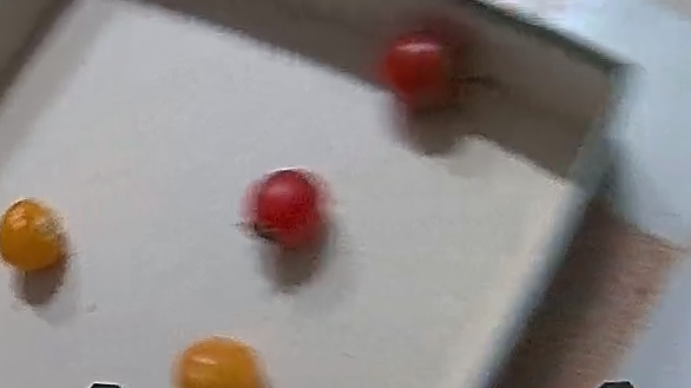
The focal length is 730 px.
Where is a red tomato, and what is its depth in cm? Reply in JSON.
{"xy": [288, 204], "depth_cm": 18.5}
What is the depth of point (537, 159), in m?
0.191
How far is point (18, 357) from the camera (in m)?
0.205
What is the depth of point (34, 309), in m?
0.209
